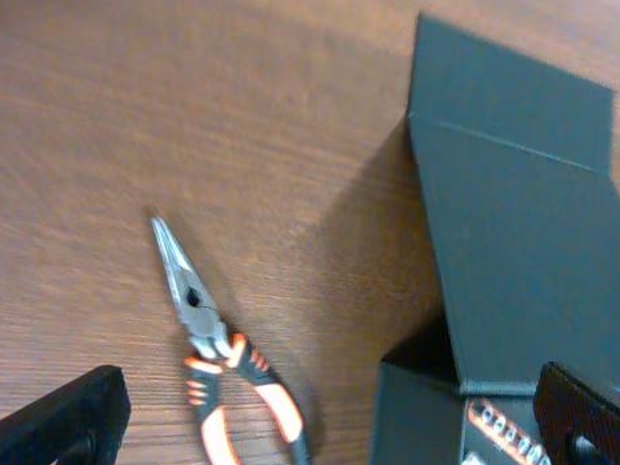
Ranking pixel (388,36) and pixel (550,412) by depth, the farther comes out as pixel (388,36).
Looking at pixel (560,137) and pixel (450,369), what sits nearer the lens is pixel (450,369).
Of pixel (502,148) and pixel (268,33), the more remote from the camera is pixel (502,148).
